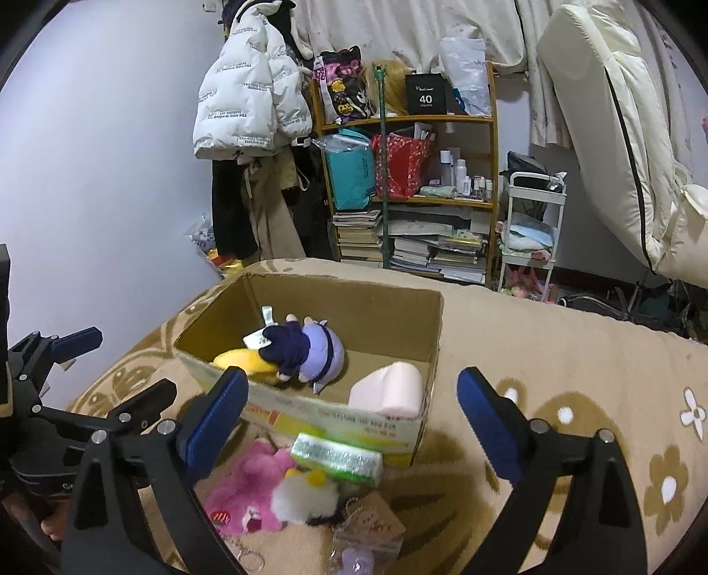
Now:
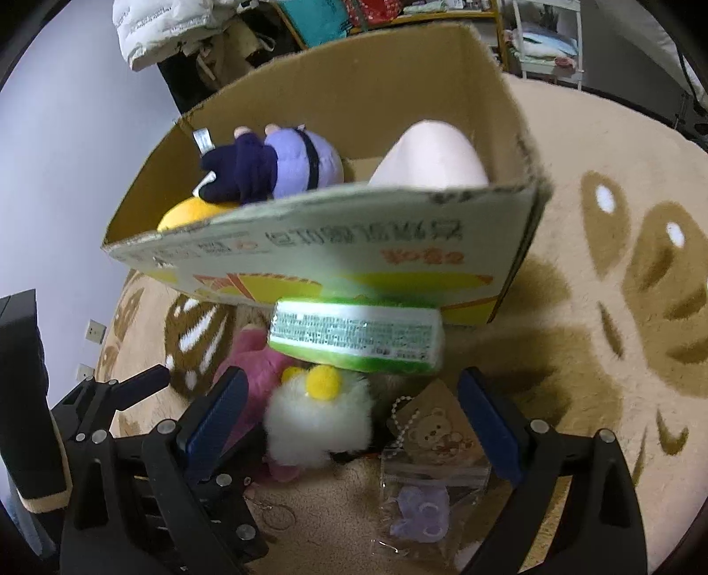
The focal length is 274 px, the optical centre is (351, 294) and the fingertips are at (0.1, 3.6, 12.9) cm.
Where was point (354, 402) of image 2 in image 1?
[329, 492]
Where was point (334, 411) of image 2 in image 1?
[318, 494]
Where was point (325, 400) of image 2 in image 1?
[315, 487]
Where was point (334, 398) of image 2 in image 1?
[320, 487]
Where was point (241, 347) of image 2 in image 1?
[256, 450]
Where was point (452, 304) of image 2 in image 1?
[389, 453]
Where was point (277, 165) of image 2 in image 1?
[309, 351]
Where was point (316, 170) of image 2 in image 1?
[330, 360]
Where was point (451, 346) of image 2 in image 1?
[385, 475]
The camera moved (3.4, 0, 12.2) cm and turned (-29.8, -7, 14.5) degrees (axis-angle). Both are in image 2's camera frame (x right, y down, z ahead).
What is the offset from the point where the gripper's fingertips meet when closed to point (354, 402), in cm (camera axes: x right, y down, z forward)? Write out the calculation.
Same point in image 1: (329, 492)
Lens distortion: too large to triangulate
Estimated depth ≈ 11.0 cm
Right of the camera ≈ 0.1 cm
Down from the camera ≈ 4.6 cm
From the fingertips = (right, down, depth) − fingertips = (0.1, 4.6, 11.0) − (0.1, 3.6, 12.9) = (0.0, 1.0, -1.9) cm
Is that point where the fingertips would close? yes
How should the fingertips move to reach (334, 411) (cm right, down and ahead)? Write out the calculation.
Same point in image 1: (318, 494)
Lens distortion: too large to triangulate
Estimated depth ≈ 10.7 cm
Right of the camera ≈ -0.7 cm
Down from the camera ≈ 4.9 cm
From the fingertips = (right, down, depth) − fingertips = (-0.7, 4.9, 10.7) − (0.1, 3.6, 12.9) = (-0.8, 1.3, -2.2) cm
Is that point where the fingertips would close? yes
